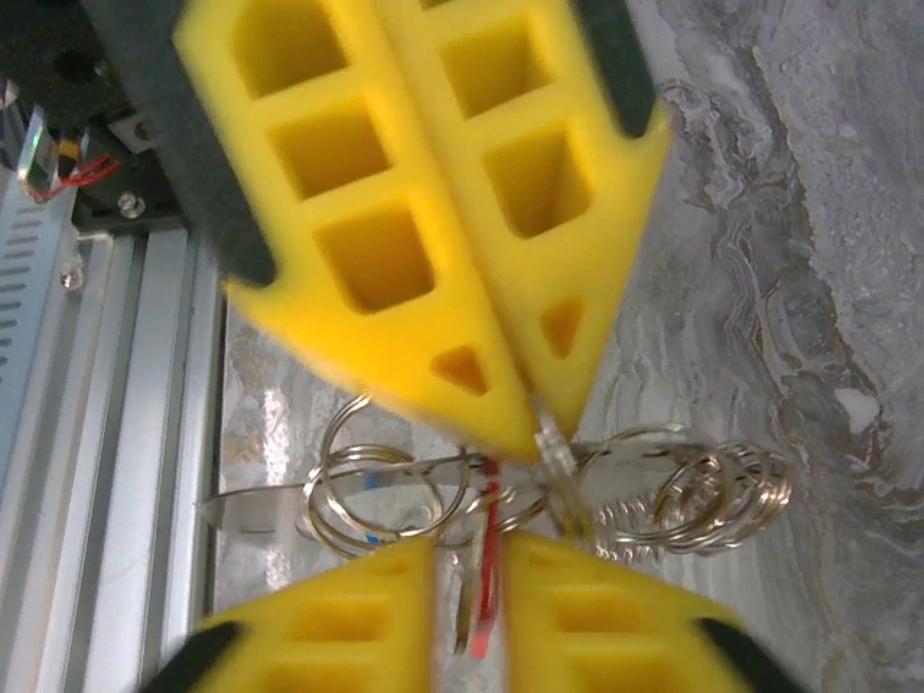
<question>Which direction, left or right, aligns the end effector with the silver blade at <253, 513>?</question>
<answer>left</answer>
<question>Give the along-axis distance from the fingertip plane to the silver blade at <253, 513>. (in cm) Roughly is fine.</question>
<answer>12 centimeters</answer>
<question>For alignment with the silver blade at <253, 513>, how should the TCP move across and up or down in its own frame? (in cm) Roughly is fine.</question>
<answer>left: 9 centimeters, then down: 9 centimeters</answer>
